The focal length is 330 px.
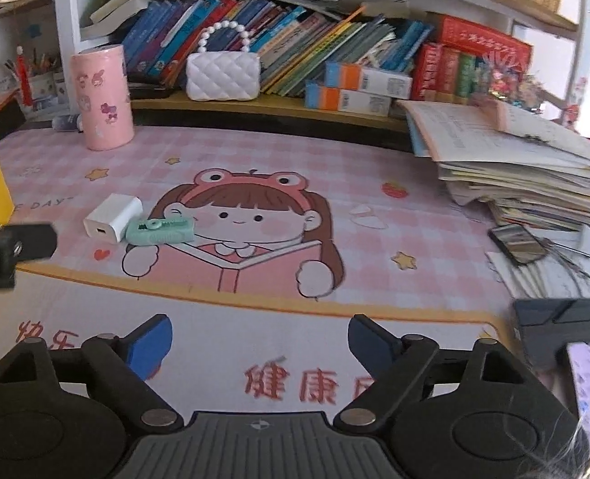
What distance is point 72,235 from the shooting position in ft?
1.006

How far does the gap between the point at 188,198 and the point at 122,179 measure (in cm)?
10.8

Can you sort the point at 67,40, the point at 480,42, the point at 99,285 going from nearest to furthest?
the point at 99,285, the point at 67,40, the point at 480,42

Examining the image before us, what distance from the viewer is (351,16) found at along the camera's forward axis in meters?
0.477

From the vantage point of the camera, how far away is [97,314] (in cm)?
23.8

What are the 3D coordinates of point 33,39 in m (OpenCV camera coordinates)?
(-0.776, -0.625, 0.658)

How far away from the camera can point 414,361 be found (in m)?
0.079

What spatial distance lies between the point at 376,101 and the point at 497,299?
1.261ft

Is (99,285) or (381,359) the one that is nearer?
(381,359)

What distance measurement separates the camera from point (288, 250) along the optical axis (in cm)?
32.6

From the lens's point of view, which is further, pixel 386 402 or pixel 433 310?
pixel 433 310

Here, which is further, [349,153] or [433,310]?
[349,153]

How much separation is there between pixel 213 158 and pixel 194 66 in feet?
0.612

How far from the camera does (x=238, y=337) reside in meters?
0.244

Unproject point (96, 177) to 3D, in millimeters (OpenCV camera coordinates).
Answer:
(-269, -86, 400)

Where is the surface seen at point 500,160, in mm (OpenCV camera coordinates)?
(248, -92, 342)

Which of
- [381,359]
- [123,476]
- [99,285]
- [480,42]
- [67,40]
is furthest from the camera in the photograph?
[480,42]

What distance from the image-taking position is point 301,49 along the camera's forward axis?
21.06 inches

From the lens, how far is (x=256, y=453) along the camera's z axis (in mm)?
47

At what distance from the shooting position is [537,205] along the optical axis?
0.374m

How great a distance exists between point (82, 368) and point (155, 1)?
671 millimetres

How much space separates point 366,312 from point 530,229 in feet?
0.959

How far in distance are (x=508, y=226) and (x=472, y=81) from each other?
1.246 feet
